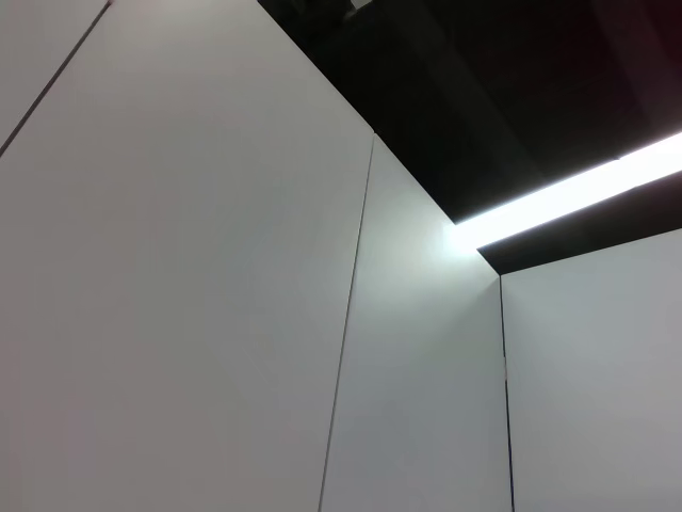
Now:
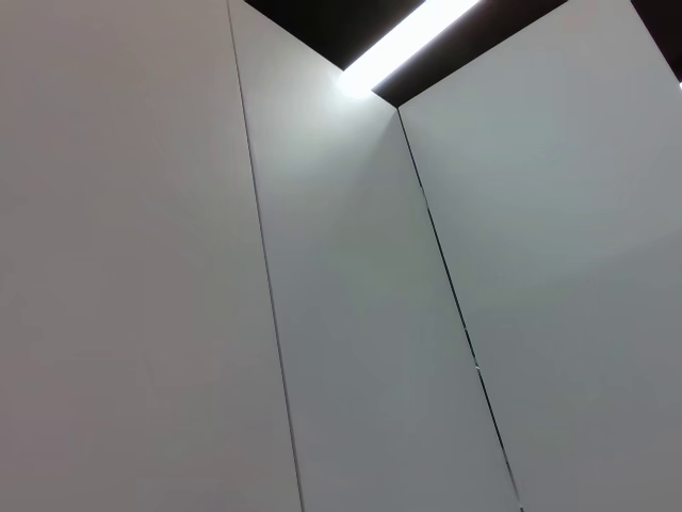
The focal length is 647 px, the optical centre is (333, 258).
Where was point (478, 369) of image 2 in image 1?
out of view
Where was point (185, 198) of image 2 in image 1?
[284, 298]
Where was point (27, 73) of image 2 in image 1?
[191, 157]
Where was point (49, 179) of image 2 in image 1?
[178, 248]
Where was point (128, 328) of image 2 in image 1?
[197, 399]
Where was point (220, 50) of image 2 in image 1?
[354, 180]
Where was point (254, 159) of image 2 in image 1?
[354, 281]
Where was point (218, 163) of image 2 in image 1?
[322, 276]
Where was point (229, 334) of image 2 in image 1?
[283, 436]
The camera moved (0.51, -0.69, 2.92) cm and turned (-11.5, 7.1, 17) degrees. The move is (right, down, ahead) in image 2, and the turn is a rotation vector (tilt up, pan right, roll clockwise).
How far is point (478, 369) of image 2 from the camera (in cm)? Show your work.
Same point in image 1: out of view, so can't triangulate
Depth: about 94.6 cm
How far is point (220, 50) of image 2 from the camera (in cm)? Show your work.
Same point in image 1: (354, 180)
Lens distortion: small
With the camera's turn undone = (354, 180) rotated by (11.5, -7.1, -17) degrees = (229, 53)
Disparity in x = 229 - 220 = 9 px, too small to triangulate
Depth: about 81.2 cm
